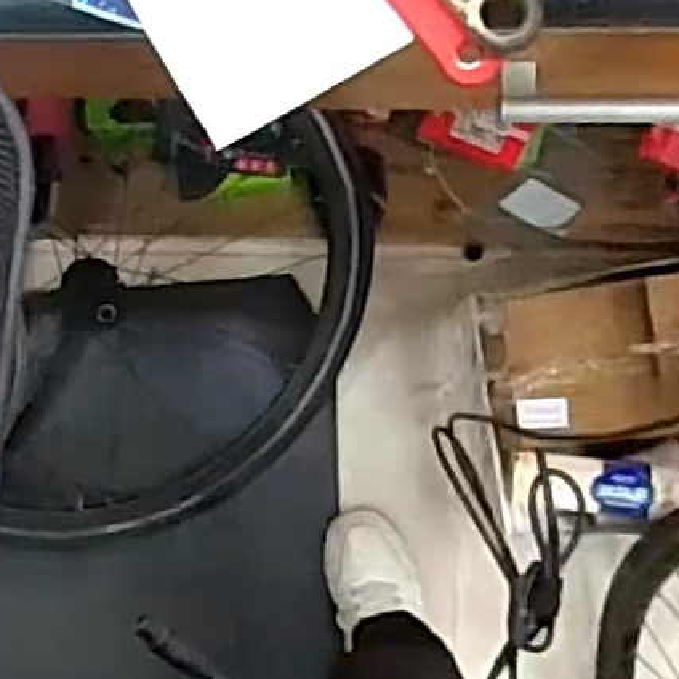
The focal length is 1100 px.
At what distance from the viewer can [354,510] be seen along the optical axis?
4.598 ft

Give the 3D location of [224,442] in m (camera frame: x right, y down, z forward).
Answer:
(-0.147, 0.131, 1.396)

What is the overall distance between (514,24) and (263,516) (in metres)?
0.952

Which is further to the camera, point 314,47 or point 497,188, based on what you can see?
point 497,188

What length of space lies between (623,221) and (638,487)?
13.06 inches

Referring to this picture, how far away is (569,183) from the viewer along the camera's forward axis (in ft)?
4.302

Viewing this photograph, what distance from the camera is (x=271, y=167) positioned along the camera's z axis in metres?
1.287

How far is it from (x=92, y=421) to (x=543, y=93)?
813mm

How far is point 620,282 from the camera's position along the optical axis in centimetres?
116.3

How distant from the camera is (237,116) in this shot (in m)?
0.544

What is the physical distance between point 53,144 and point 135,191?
0.469ft

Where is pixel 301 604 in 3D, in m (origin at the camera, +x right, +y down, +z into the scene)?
(-0.050, 0.334, 1.397)

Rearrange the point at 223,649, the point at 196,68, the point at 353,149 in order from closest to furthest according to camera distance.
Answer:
the point at 196,68, the point at 353,149, the point at 223,649

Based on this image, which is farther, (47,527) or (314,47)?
(47,527)

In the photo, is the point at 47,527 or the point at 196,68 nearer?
the point at 196,68

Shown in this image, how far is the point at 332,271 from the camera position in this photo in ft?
4.401

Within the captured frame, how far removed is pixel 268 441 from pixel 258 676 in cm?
29.4

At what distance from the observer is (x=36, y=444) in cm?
132.3

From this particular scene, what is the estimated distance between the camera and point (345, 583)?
134.5 centimetres

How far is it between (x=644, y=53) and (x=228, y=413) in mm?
836

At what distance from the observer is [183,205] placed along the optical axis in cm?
127.9

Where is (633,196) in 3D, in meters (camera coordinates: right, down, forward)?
(0.332, -0.165, 1.338)

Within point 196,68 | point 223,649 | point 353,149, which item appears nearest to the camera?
point 196,68
